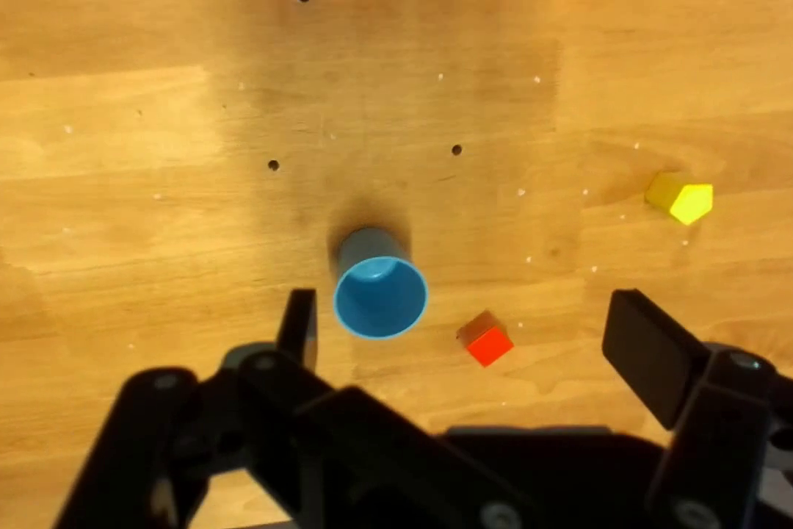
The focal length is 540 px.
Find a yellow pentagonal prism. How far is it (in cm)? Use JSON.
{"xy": [682, 198], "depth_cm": 49.3}
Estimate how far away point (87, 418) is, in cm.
56.4
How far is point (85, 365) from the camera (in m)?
0.535
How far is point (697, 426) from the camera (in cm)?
9.0
